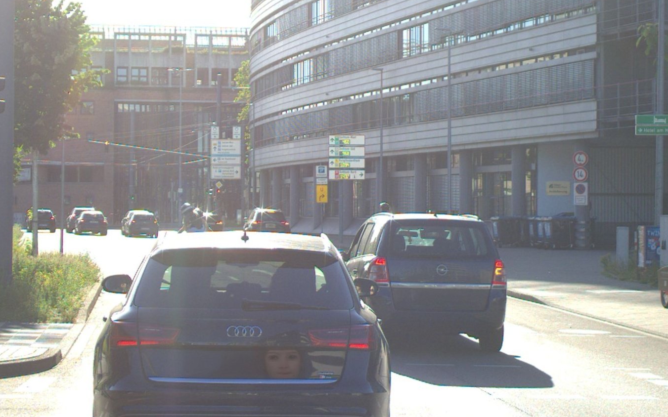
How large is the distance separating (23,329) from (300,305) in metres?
14.5

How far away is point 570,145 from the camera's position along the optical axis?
6726cm

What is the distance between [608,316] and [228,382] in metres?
21.6

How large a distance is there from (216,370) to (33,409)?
5.05m

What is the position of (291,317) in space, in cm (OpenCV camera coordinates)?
(-24, 61, 950)

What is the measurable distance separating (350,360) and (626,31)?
5630 centimetres

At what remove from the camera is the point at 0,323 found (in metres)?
20.3

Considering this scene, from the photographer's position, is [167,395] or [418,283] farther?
[418,283]

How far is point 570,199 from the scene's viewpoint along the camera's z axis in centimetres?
7160

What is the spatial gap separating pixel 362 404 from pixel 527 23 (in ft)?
207

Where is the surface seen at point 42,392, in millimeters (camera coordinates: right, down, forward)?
(-2749, 1717, 15999)

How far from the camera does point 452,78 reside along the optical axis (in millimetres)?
79793

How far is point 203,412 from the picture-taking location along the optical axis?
926 centimetres

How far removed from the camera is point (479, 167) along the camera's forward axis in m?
77.8

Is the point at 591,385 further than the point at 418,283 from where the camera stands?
No

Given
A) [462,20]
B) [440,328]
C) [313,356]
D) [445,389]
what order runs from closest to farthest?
[313,356] → [445,389] → [440,328] → [462,20]

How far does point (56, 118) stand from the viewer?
34.4m

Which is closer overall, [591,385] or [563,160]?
[591,385]

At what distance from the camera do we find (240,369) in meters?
9.37

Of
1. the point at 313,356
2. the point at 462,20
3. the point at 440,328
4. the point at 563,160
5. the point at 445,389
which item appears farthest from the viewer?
the point at 462,20

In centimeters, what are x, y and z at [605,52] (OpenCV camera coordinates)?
(1034, -588, 6426)

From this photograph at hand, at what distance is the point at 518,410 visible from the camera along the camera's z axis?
14819 millimetres

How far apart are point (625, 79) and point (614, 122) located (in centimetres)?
170
